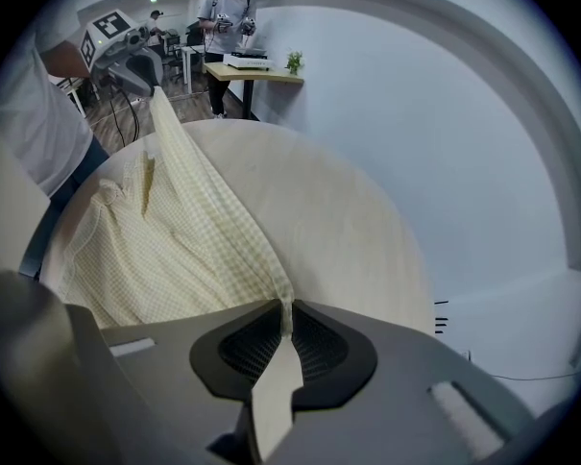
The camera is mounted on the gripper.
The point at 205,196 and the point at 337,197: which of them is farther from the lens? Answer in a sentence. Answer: Of the point at 205,196 and the point at 337,197, the more distant from the viewpoint is the point at 337,197.
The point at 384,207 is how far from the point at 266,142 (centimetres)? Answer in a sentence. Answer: A straight line from the point at 266,142 to the point at 384,207 would be 34.0 centimetres long.
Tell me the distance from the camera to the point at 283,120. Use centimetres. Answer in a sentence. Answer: The estimated depth of the point at 283,120 from the camera is 107.4 centimetres.
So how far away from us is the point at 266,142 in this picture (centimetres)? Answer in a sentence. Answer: In this image, the depth of the point at 266,142 is roughly 30.9 centimetres.
